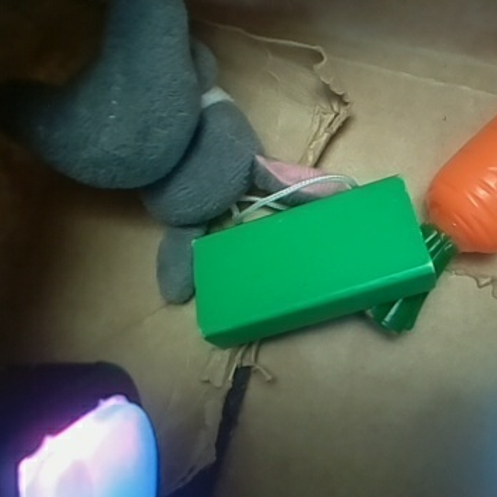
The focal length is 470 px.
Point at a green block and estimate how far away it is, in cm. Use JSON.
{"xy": [346, 252], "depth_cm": 11.7}
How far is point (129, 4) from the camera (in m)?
0.098
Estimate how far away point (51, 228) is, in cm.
14.7
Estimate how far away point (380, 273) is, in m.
0.113
